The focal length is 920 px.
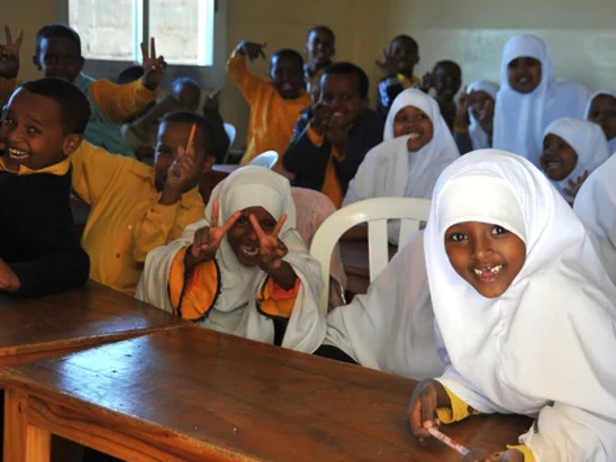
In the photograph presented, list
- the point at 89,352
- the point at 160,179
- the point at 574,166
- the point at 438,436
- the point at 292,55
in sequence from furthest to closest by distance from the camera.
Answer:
the point at 292,55, the point at 574,166, the point at 160,179, the point at 89,352, the point at 438,436

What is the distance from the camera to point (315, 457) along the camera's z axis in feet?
4.73

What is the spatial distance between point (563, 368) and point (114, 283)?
5.52 ft

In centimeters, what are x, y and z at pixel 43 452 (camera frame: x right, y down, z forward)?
(-52, 44, 184)

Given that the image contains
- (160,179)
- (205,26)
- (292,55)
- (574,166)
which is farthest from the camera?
(205,26)

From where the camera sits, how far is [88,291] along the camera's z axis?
2.45 metres

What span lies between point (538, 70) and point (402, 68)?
150 cm

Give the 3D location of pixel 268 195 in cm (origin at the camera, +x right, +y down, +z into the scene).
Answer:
(-11, -10, 263)

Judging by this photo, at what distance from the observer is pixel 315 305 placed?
2491 mm

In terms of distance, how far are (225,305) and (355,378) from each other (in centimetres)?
89

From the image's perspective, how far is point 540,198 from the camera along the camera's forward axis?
1721 mm

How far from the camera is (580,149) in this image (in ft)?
13.8

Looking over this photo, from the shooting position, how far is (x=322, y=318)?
250 centimetres

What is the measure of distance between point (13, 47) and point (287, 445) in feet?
11.1

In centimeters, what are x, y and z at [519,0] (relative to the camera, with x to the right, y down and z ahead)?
(158, -172, 684)

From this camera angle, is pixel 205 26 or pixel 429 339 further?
pixel 205 26

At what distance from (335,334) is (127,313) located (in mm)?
587

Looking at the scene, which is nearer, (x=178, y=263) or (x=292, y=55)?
(x=178, y=263)

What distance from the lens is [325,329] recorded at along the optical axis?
249 centimetres

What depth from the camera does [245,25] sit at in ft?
25.0

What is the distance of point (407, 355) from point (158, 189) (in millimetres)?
1054

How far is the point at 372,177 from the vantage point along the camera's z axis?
4.10 metres
